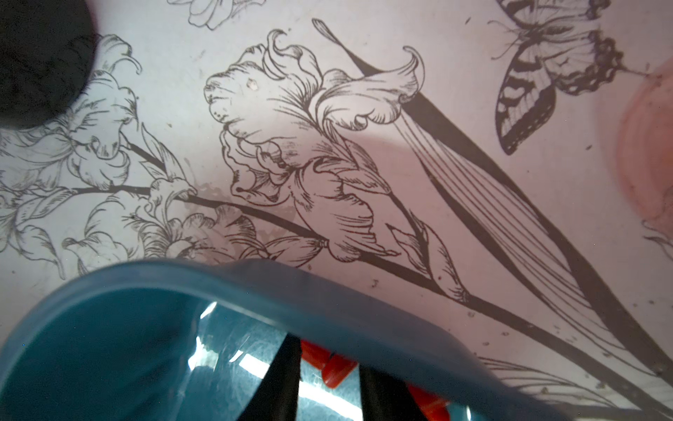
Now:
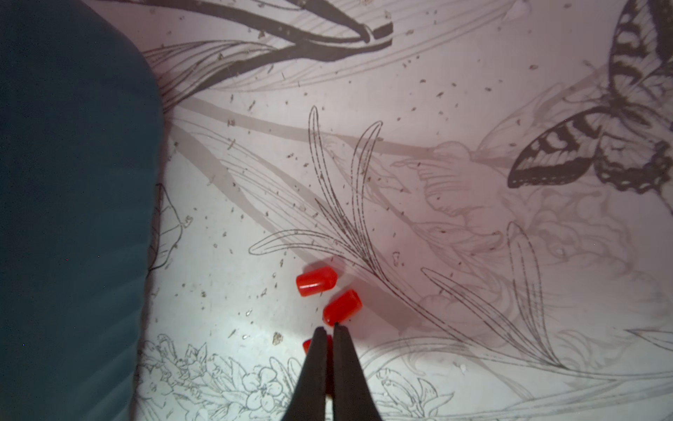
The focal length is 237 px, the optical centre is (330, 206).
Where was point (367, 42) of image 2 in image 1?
out of view
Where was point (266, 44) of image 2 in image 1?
[606, 397]
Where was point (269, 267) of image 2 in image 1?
out of view
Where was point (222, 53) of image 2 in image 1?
[548, 387]
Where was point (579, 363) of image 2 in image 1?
out of view
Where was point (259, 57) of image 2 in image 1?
[593, 408]
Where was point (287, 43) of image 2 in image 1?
[632, 406]
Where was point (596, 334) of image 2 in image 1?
out of view
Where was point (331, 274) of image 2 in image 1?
out of view
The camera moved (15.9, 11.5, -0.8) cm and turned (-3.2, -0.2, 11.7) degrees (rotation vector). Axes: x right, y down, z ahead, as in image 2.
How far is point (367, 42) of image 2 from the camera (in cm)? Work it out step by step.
Same point in image 1: out of view, so can't triangulate
Depth ≈ 10.6 cm
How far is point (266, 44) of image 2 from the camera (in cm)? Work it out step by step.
Same point in image 1: (606, 397)
Lens distortion: small, but non-square pixels can throw off triangulation
Depth ≈ 11.1 cm
